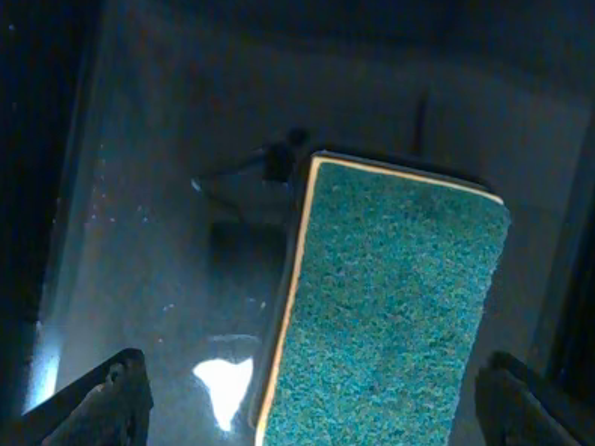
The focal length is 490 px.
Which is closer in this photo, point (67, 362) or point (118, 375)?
point (118, 375)

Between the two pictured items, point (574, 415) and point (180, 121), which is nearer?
point (574, 415)

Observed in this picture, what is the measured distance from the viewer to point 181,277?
0.532ft

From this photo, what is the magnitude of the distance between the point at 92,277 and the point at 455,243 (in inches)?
4.49

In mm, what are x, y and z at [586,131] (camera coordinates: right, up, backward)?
(96, 30, -156)

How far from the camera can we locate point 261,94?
0.155m

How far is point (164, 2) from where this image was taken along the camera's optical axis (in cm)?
15.1

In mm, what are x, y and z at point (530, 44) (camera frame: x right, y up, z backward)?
(76, 58, -153)

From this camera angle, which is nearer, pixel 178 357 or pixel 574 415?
pixel 574 415

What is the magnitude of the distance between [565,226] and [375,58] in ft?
0.278

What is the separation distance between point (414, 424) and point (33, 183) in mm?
128

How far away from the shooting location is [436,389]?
13.4 centimetres

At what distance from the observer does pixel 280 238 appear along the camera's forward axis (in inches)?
6.33

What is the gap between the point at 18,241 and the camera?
143 millimetres

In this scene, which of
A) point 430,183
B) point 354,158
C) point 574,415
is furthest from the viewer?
point 354,158

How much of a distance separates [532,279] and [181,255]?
0.117 meters

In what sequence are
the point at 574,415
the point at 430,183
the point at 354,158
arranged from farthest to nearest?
the point at 354,158
the point at 430,183
the point at 574,415

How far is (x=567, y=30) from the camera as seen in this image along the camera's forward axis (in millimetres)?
152

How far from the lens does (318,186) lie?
12.7 cm

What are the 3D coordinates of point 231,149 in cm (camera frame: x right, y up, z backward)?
(-2.1, 2.4, -15.7)

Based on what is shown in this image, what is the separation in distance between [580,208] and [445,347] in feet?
0.237

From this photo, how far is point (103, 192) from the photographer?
0.158m

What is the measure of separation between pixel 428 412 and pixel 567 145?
9.7cm
